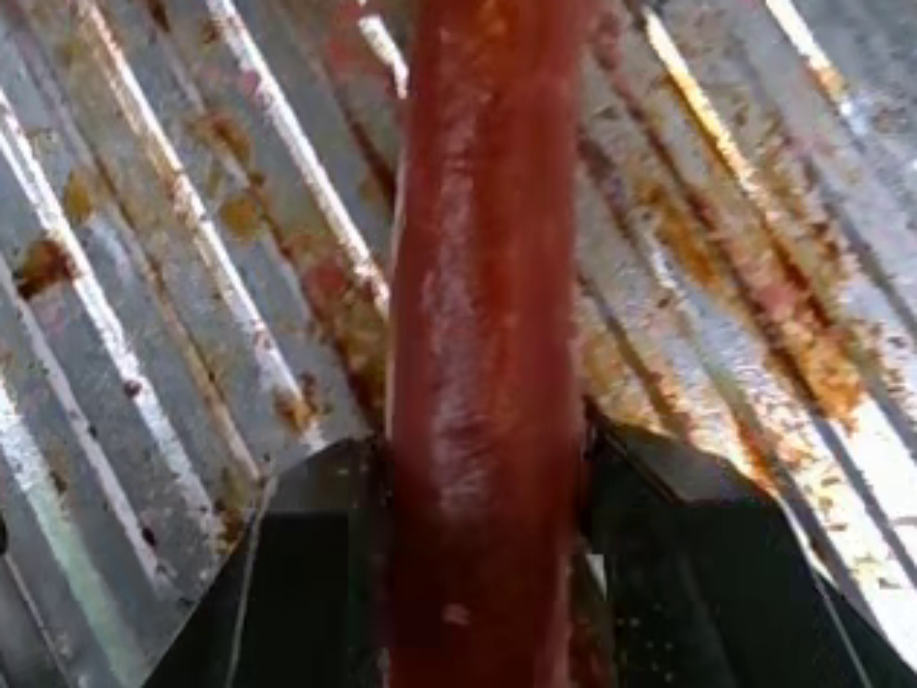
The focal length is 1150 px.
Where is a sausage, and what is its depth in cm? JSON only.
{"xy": [483, 355], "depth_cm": 9.5}
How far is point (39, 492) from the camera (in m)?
0.112
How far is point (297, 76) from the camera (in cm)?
12.1
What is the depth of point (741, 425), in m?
0.116
